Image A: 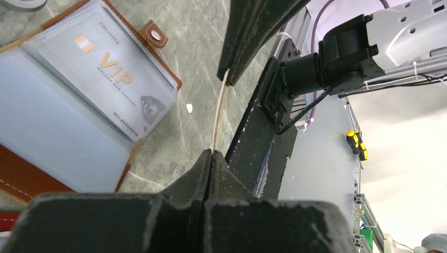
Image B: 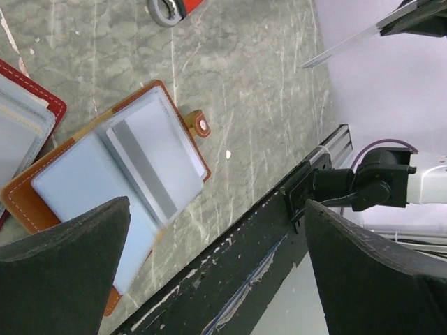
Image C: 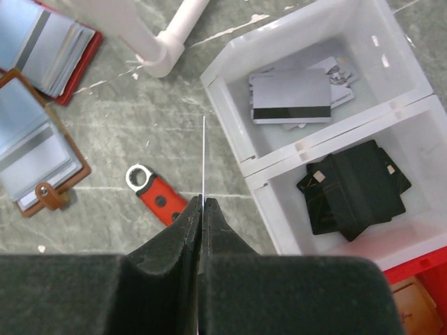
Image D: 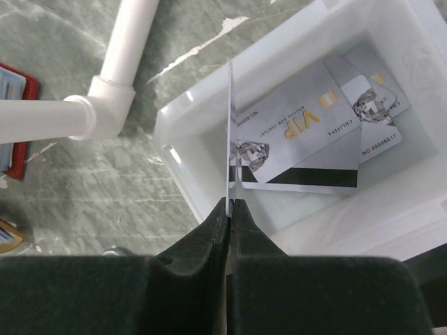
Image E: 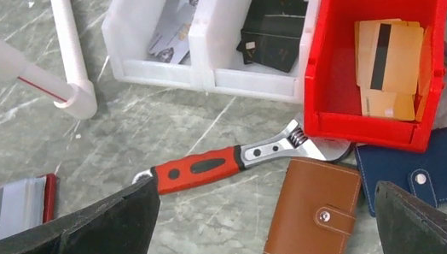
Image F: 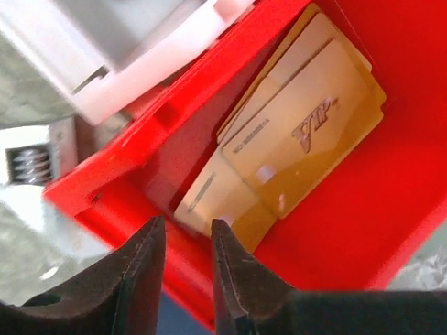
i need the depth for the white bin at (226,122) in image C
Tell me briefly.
Roughly 31.9 cm.
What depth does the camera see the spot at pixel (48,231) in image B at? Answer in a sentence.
The depth is 9.8 cm.
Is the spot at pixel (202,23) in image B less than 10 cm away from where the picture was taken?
No
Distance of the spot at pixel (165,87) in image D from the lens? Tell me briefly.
Close to 25.7 cm.
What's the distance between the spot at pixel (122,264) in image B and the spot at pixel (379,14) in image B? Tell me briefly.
approx 67.2 cm
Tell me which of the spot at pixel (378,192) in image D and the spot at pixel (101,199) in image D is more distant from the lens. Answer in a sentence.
The spot at pixel (101,199) in image D is the more distant one.
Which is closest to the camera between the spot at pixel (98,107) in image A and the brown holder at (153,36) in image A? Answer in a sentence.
The closer one is the spot at pixel (98,107) in image A.
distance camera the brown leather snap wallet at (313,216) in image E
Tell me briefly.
Somewhere near 34.6 cm.
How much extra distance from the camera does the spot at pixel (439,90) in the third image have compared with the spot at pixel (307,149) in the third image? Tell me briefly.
Approximately 6.8 cm.
